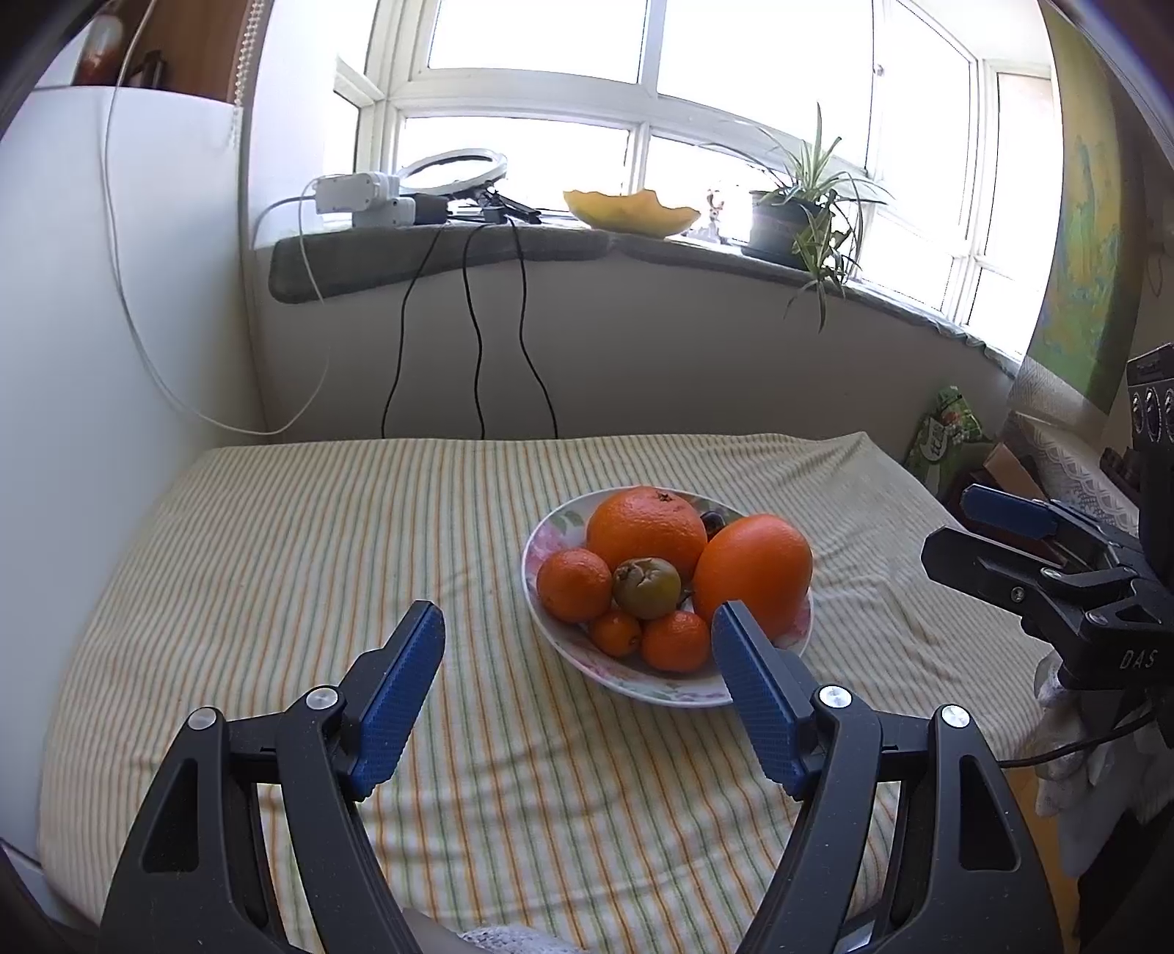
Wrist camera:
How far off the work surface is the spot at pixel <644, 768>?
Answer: 0.0 cm
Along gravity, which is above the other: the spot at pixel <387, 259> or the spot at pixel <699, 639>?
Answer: the spot at pixel <387, 259>
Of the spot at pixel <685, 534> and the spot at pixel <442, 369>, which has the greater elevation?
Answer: the spot at pixel <685, 534>
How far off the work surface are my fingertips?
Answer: 11.0 cm
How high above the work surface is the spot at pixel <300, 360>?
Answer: 4.0 cm
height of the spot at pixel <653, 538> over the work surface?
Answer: 5.4 cm
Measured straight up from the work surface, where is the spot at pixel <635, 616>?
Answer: 3.5 cm
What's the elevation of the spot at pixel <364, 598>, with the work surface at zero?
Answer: 0.0 cm
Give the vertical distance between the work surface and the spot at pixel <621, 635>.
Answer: 3.2 cm
